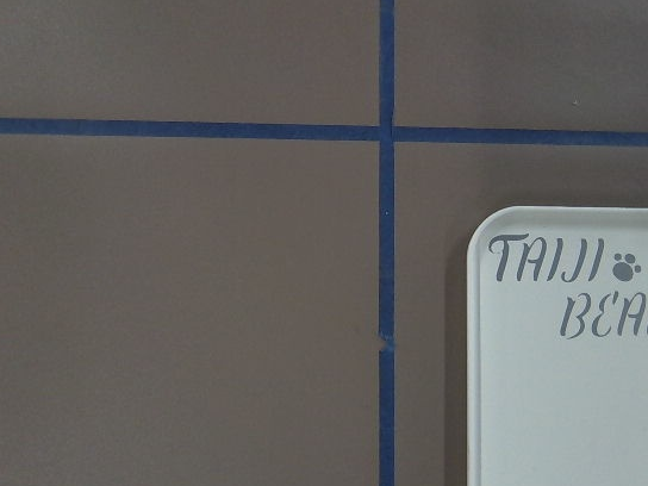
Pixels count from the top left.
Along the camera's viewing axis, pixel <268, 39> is 36.2cm out.
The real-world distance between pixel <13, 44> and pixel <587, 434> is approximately 44.3cm.
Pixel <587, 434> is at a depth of 35.3cm.
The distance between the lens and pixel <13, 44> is 35.6cm.
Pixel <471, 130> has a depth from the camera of 36.4cm.
